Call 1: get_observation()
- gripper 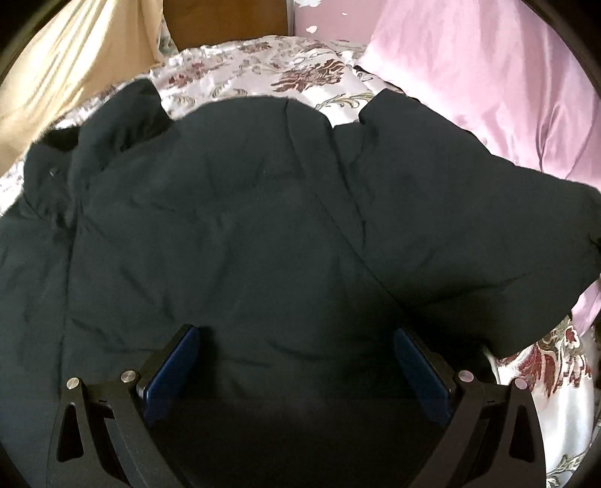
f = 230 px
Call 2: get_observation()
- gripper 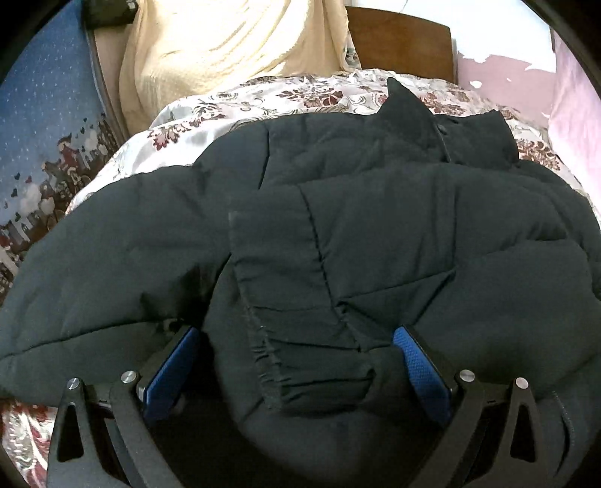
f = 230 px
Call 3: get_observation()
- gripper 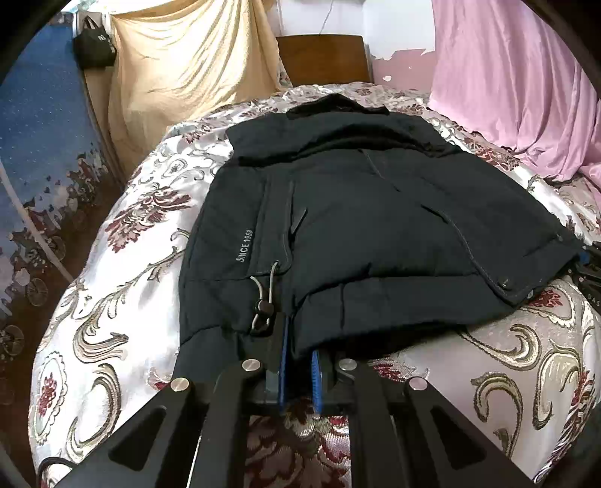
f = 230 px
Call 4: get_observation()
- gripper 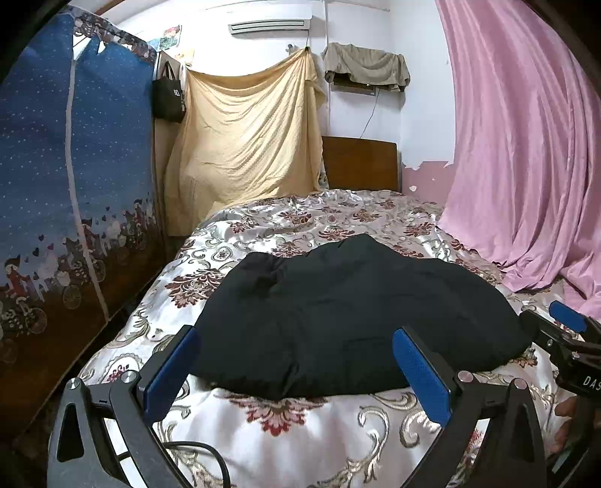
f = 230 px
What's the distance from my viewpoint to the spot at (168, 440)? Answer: Somewhere near 0.126 meters.
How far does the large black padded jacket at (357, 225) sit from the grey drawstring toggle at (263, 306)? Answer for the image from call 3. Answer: Estimated: 0.086 meters.
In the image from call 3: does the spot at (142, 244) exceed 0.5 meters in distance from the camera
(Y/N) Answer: N
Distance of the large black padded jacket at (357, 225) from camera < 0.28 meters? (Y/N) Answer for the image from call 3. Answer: Y
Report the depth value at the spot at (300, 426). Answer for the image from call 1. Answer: Somewhere near 0.082 meters.
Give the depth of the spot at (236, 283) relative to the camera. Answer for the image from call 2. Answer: Depth: 0.115 meters.
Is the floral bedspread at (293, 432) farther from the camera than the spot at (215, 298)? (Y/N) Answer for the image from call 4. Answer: N
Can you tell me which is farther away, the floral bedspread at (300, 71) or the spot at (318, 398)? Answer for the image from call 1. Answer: The floral bedspread at (300, 71) is the farther one.
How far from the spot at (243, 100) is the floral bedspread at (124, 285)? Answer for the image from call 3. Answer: My estimate is 1.330 meters.
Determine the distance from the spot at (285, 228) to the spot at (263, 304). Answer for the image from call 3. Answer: 0.082 meters or so.
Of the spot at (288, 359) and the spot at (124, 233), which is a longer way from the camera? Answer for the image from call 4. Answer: That's the spot at (124, 233).
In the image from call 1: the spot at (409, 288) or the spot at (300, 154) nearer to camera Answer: Should be the spot at (409, 288).
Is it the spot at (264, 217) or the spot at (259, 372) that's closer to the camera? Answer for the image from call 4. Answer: It's the spot at (259, 372).
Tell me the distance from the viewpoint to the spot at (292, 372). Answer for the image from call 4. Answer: 0.212 meters.
